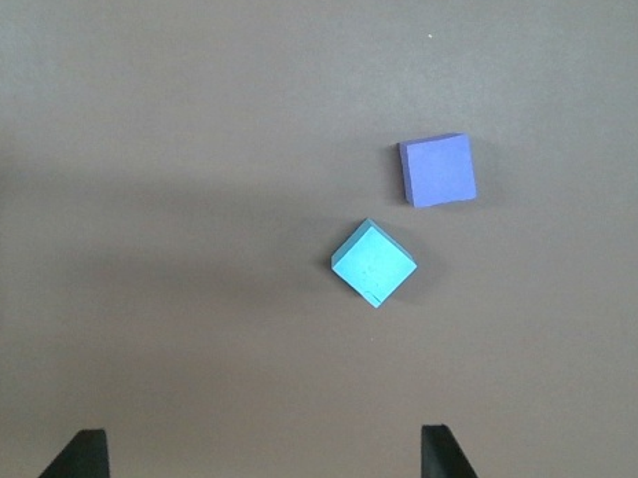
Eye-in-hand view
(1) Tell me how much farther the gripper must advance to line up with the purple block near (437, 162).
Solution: 34.7 centimeters along the approach axis.
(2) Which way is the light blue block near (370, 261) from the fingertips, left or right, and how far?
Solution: 8.2 centimeters right, more or less.
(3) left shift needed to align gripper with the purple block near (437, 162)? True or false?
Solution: False.
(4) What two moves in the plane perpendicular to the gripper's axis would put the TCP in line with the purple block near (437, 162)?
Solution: Go 14.2 centimeters right and 9.2 centimeters up.
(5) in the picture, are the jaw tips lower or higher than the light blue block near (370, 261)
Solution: In the picture, the jaw tips appear lower than the light blue block near (370, 261).
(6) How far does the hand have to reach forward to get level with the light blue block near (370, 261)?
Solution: 36.1 centimeters ahead.
